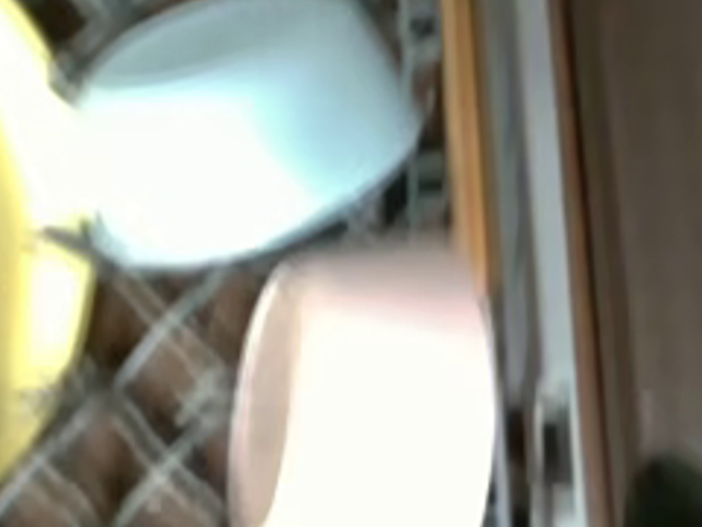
Distance from the light-blue bowl near 241,124 to the spot at 685,60? A rough figure will do.

8 inches

Please give distance of the spot at 206,323 from the white bowl near 372,431. A rough figure will do.

6 inches

Checking: how far is the white bowl near 372,431 from my camera right now? A rough figure will do.

10 inches

What's the 3D distance the spot at 489,168 to the spot at 174,338? A rough figure will do.

6 inches

How far from the camera would you say the light-blue bowl near 241,124 is? A rough figure will do.

11 inches

Report the depth value at the spot at 489,168. A rough figure will do.

12 inches

